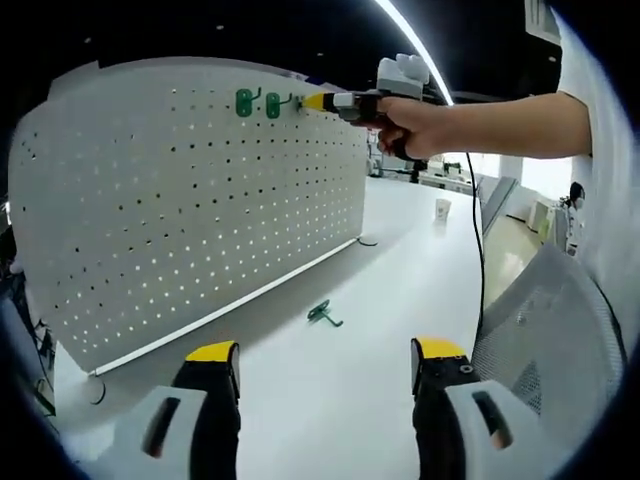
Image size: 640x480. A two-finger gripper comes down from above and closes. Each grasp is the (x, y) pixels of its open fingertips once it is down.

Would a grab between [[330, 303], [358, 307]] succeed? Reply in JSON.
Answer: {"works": false, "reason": "slips"}

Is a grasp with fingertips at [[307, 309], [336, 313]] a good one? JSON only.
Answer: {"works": true}

